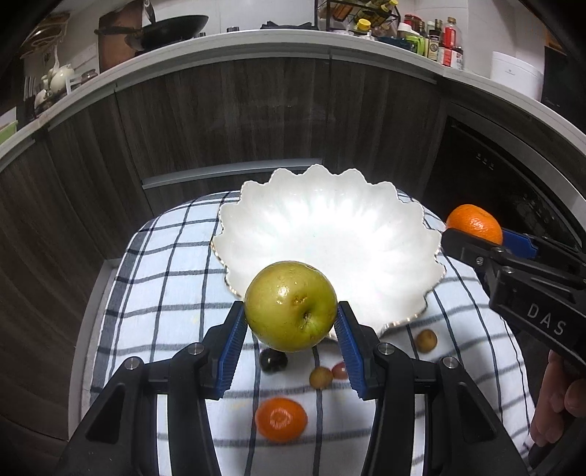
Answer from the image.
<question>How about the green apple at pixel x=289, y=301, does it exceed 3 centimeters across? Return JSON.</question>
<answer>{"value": true}</answer>
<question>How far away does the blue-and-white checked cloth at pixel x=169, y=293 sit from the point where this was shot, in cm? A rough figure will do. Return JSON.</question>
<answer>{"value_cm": 26}</answer>
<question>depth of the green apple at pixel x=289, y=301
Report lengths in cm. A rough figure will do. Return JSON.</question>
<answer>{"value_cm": 10}</answer>
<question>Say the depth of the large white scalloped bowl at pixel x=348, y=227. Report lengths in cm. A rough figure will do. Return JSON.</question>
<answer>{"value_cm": 34}</answer>
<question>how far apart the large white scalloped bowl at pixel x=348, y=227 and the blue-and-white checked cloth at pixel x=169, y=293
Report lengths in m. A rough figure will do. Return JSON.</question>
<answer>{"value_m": 0.28}</answer>
